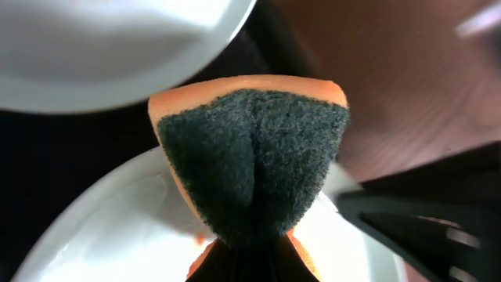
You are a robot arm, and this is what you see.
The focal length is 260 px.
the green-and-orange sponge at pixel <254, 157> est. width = 4.7 centimetres
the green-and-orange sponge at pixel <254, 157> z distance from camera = 6.7 centimetres
